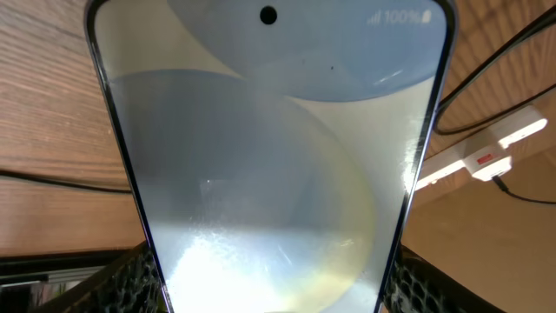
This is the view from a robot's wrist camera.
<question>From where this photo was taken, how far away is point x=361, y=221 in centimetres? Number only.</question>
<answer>7.8</answer>
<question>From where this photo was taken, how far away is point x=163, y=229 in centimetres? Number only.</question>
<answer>8.1</answer>
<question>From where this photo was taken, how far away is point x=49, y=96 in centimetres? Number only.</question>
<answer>14.4</answer>
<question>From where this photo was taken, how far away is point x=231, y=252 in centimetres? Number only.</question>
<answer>8.5</answer>
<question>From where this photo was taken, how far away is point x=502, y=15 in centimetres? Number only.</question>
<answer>19.5</answer>
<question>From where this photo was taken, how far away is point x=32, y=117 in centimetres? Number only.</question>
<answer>15.2</answer>
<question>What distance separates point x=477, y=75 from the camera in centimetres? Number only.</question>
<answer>25.6</answer>
